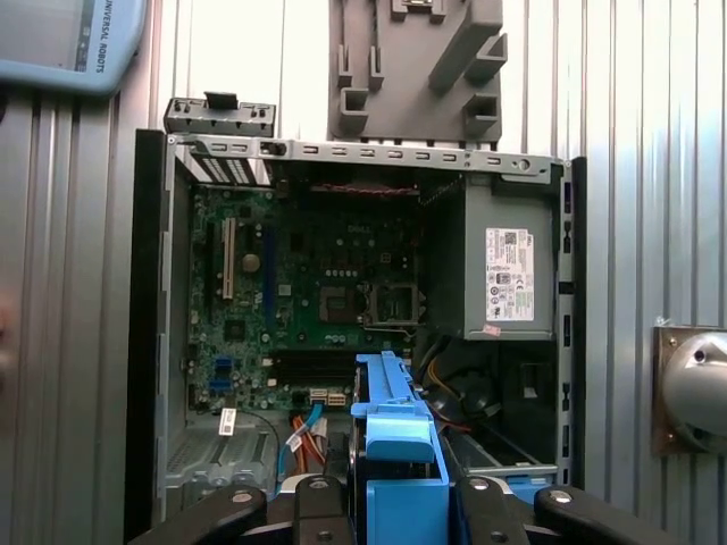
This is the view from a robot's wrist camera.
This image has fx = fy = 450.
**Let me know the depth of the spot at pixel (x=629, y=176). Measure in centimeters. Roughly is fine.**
The camera is 57 cm from the spot at pixel (x=629, y=176).

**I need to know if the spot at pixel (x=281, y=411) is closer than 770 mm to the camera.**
yes

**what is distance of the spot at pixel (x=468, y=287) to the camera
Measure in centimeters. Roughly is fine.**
It's 37 cm away.

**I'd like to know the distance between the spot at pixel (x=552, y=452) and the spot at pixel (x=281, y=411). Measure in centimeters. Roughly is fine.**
Just about 27 cm.

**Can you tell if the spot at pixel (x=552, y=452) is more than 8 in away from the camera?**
yes

